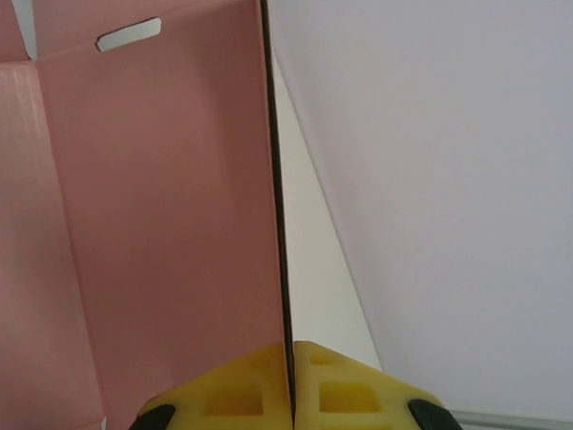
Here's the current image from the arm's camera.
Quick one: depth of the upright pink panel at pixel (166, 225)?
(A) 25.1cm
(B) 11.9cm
(B)
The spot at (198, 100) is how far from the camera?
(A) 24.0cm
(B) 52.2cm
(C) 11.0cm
(C)
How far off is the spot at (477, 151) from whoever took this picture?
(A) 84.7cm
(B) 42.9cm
(B)
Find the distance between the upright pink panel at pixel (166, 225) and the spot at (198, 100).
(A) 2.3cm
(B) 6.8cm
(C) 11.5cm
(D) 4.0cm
(D)
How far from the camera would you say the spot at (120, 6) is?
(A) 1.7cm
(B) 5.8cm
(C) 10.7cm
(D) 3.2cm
(C)
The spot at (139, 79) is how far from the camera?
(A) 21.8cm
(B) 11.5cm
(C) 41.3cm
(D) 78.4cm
(B)
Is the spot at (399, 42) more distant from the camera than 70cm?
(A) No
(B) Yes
(A)
